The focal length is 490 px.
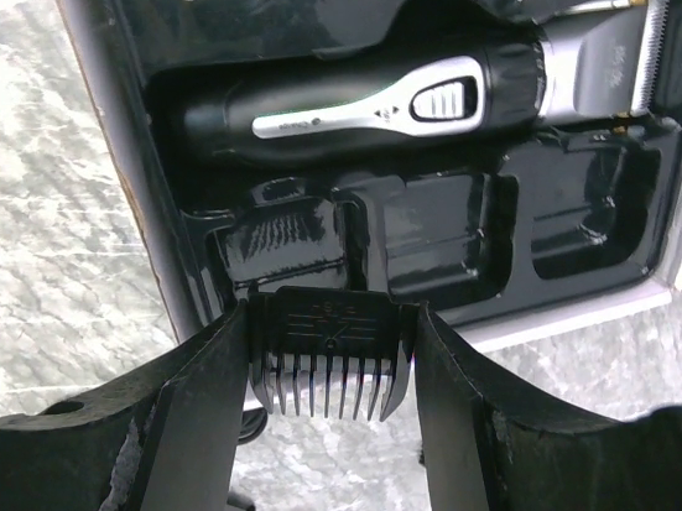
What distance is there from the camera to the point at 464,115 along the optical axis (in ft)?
0.533

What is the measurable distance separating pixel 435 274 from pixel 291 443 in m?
0.150

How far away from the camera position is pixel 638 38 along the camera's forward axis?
174mm

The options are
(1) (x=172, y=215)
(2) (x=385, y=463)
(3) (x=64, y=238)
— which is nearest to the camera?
(1) (x=172, y=215)

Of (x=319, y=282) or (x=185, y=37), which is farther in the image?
(x=319, y=282)

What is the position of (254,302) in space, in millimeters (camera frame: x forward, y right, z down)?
(143, -25, 14)

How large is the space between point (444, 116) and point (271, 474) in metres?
0.238

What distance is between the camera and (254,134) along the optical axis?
0.157 meters

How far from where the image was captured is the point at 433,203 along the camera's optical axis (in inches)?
7.29

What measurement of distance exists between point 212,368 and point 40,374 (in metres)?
0.169

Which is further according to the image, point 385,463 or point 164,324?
point 385,463

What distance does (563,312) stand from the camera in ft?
0.673

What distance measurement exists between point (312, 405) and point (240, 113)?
93mm

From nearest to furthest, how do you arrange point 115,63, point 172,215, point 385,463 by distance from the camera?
1. point 115,63
2. point 172,215
3. point 385,463

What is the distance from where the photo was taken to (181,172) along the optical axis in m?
0.161

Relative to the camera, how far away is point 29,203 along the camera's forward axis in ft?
0.633

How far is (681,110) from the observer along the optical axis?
18.1cm

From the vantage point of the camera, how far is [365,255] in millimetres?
178

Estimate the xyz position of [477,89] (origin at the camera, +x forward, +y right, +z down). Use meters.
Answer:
(0.159, 0.045, -0.054)

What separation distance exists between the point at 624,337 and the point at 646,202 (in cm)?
14.8

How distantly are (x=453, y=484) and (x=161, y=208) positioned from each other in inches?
4.40

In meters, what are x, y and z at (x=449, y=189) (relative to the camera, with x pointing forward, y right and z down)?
(0.184, 0.041, -0.025)

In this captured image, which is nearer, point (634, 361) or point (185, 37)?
point (185, 37)
